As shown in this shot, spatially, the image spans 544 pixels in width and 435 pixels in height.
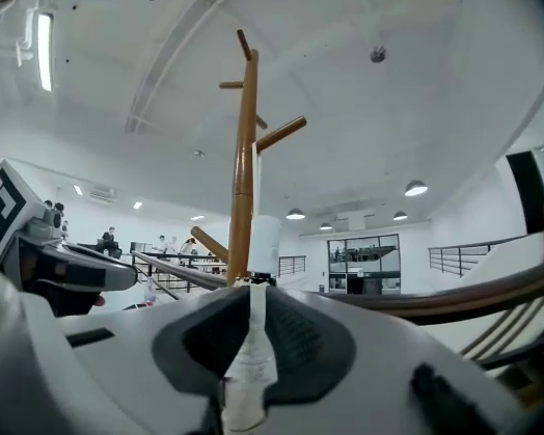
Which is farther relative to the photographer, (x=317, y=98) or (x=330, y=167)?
(x=330, y=167)

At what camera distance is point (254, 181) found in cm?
22.8

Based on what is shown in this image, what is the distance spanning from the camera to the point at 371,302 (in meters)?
0.395

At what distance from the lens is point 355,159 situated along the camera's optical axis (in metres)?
3.819

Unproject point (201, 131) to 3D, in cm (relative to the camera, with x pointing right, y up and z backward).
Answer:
(-151.9, 190.5, -296.3)

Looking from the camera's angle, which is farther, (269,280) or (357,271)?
(357,271)

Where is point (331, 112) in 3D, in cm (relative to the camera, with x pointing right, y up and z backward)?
(119.6, 200.6, -261.9)

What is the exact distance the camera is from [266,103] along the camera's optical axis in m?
2.440

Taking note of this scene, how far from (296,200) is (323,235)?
2.189 meters

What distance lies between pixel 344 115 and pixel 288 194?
10.932ft

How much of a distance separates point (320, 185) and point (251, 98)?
16.806 ft

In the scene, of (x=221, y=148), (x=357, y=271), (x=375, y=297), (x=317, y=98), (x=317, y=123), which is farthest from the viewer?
(x=357, y=271)

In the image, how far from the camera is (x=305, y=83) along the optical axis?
206.5cm

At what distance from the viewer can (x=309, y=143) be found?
3.444 meters

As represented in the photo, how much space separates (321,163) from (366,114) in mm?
1721

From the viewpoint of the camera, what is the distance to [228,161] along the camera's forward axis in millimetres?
4077

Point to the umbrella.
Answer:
(251, 361)

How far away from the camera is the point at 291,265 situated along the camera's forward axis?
7.336 m
